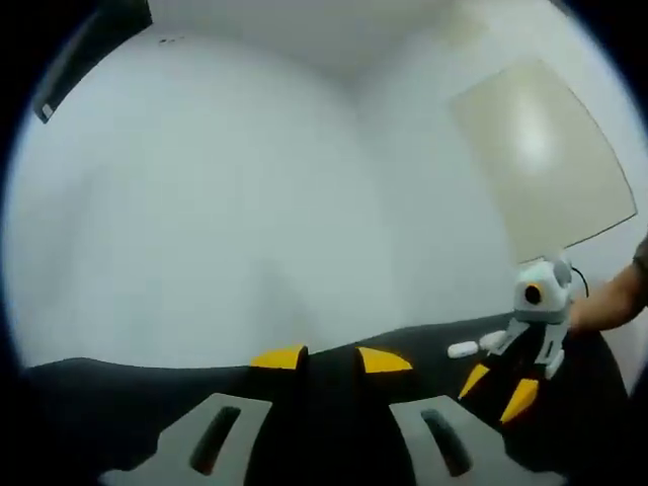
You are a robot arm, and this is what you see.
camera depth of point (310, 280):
681 millimeters
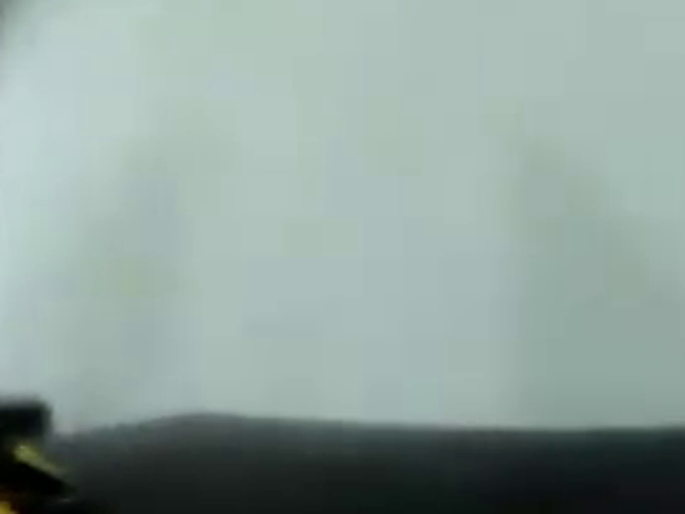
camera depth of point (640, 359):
460 millimeters
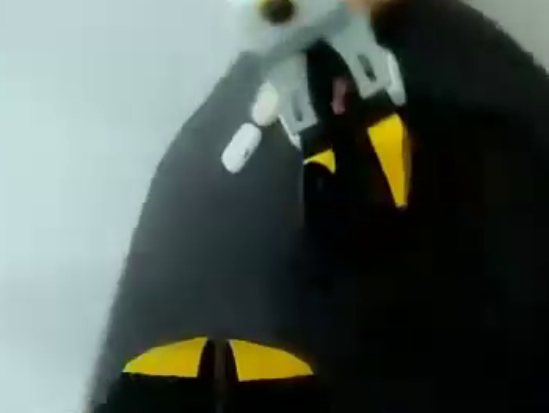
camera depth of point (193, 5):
575 millimeters
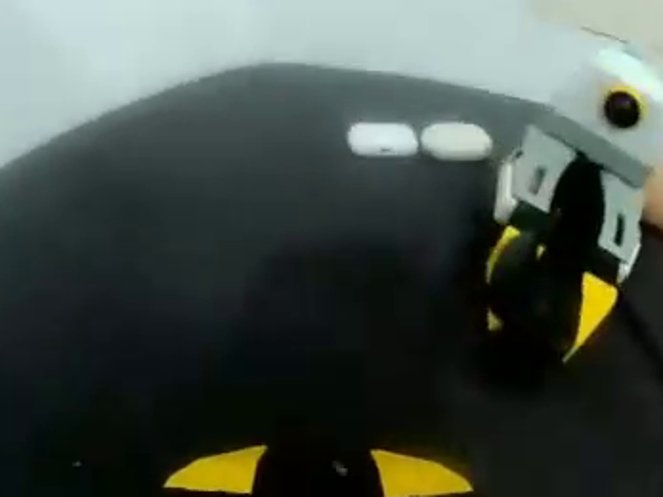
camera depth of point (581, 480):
112 millimeters
